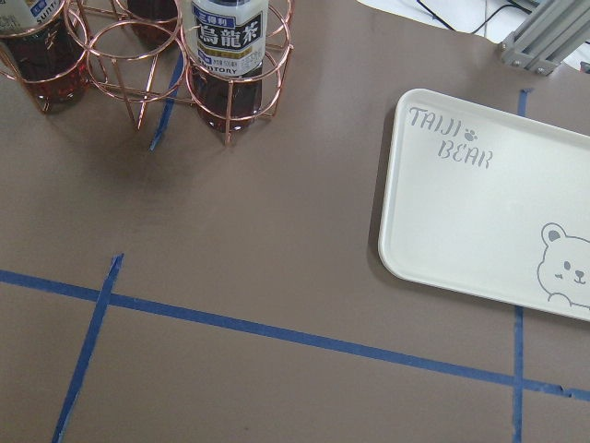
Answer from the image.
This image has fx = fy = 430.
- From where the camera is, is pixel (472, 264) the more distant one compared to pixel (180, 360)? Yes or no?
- yes
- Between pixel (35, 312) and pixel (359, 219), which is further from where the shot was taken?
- pixel (359, 219)
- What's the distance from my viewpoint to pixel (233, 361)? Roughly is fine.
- roughly 379 mm
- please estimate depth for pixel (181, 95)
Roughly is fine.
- roughly 444 mm
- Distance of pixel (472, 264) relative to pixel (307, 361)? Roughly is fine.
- roughly 200 mm
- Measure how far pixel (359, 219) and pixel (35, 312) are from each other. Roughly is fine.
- roughly 307 mm
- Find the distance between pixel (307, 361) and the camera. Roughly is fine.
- roughly 390 mm
